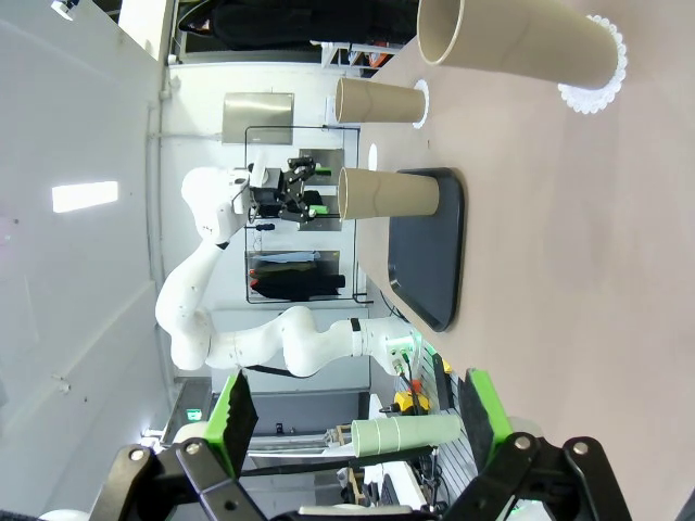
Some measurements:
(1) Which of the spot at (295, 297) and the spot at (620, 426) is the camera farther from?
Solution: The spot at (295, 297)
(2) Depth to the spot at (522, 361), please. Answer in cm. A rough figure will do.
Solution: Roughly 41cm
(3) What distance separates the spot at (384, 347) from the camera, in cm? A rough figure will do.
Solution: Roughly 114cm
